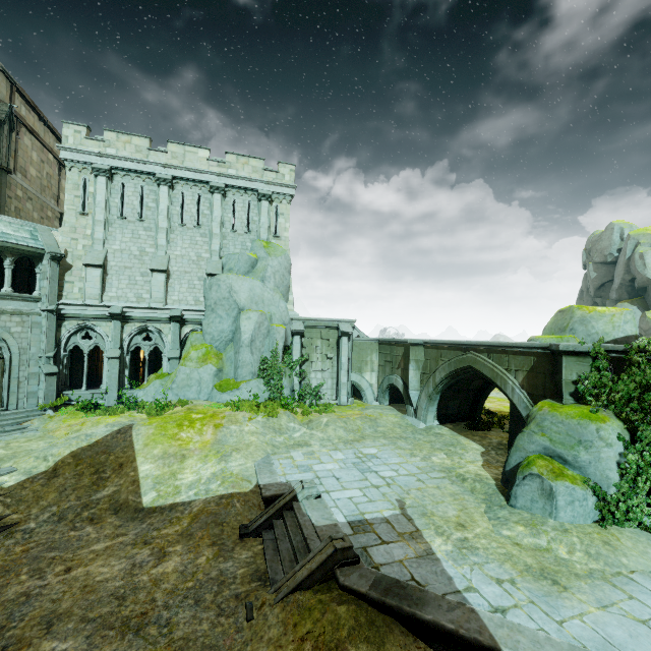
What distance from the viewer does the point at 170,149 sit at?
20.8 metres

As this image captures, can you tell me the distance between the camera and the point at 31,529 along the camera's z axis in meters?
9.45

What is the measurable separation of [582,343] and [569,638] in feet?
25.8

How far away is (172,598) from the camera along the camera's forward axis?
723 cm

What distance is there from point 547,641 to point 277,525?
6.47 m

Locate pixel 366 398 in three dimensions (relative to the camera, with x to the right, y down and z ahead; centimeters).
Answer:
(306, 540, 2416)

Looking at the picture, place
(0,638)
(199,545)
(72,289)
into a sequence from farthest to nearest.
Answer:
1. (72,289)
2. (199,545)
3. (0,638)

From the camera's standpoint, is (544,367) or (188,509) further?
(544,367)

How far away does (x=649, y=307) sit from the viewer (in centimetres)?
3584

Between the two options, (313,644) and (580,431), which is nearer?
(313,644)

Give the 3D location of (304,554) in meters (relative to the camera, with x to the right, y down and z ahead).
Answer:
(-0.50, 5.50, 7.80)

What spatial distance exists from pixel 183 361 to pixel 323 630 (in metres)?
15.8

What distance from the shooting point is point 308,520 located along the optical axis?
8883 millimetres

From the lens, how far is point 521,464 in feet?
32.4

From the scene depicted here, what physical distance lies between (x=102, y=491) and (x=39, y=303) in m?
12.8

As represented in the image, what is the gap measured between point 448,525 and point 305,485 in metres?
4.16

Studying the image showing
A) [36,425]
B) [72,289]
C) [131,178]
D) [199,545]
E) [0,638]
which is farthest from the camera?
[131,178]

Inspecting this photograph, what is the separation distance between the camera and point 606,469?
8836 mm

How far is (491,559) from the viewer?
24.6 ft

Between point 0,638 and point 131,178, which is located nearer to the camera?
point 0,638

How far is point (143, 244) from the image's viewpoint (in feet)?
66.4

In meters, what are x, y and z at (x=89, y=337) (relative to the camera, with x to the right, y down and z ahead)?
(-15.88, 0.79, 21.86)

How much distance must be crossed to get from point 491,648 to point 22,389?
884 inches
